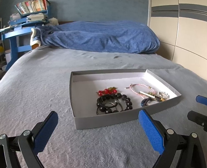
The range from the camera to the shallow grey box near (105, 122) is 6.7 inches.
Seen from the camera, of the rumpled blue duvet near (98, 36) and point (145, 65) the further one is the rumpled blue duvet near (98, 36).
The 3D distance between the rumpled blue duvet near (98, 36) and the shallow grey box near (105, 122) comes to 36.0 inches.
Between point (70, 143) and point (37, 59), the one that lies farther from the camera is point (37, 59).
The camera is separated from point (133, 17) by 62.7 inches.
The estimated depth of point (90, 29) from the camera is 40.0 inches.
